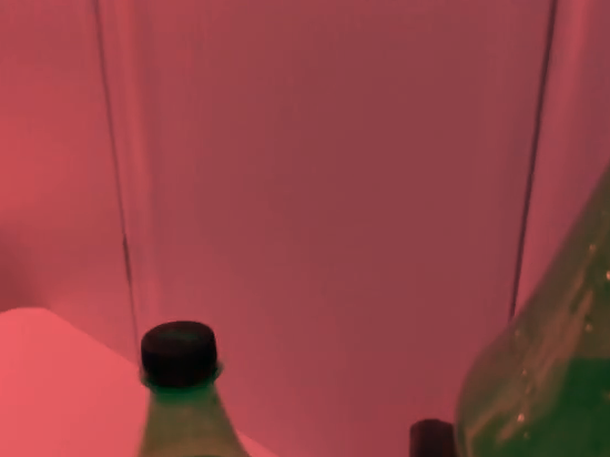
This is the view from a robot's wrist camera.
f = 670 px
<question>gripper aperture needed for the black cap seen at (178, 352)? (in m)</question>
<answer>0.029 metres</answer>
